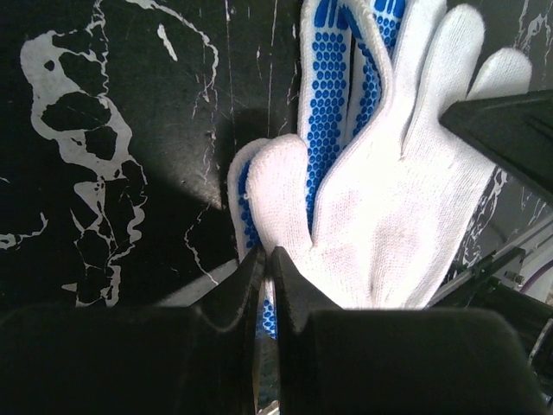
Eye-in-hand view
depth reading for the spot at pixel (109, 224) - 11.5 centimetres
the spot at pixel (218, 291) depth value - 9.2 centimetres
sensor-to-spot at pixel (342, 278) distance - 16.7 centimetres
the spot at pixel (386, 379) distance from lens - 3.0 centimetres
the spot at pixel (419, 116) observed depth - 16.8 centimetres
